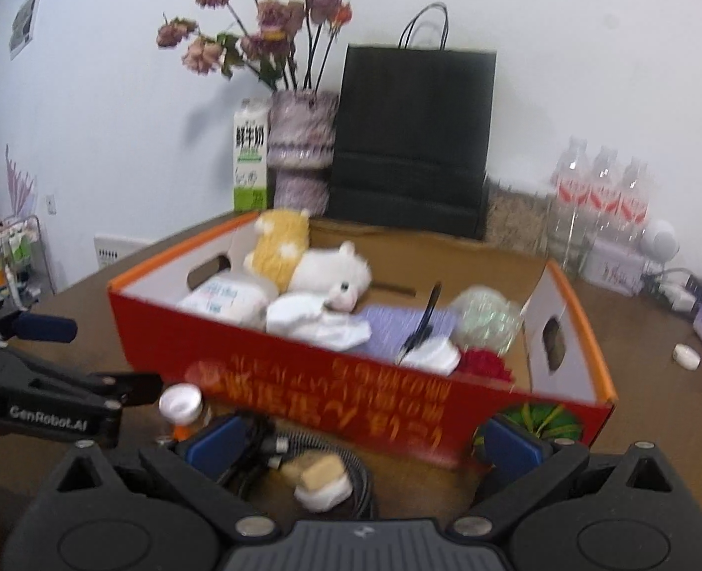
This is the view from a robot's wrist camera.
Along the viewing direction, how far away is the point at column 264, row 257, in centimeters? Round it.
34 cm
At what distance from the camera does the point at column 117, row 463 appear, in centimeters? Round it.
7 cm
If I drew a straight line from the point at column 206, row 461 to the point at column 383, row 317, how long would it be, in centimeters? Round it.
26 cm
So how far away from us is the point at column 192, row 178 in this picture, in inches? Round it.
34 in
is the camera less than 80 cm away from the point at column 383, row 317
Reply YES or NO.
YES
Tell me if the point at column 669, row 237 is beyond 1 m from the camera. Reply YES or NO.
NO
